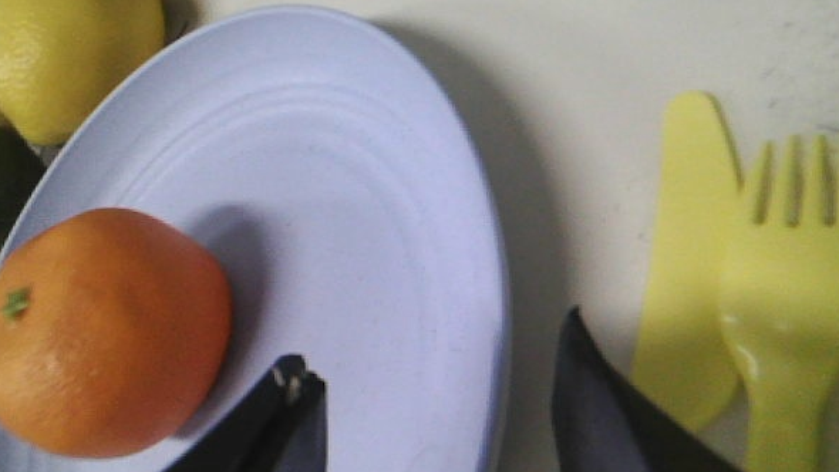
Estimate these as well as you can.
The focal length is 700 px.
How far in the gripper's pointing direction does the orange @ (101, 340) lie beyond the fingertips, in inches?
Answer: 2.4 in.
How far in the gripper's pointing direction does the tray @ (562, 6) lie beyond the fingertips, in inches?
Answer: 4.4 in.
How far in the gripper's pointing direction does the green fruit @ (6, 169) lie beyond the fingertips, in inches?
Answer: 7.0 in.
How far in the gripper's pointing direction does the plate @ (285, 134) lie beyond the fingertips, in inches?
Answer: 5.9 in.
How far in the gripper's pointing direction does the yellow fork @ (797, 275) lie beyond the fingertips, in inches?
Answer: 1.1 in.
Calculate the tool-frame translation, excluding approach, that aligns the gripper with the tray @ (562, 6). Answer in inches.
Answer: 1.5 in to the right, 2.2 in up.
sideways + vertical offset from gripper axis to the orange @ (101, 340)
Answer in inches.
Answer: 3.4 in to the left, 1.0 in down.
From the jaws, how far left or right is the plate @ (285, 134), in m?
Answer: 0.053 m to the left.
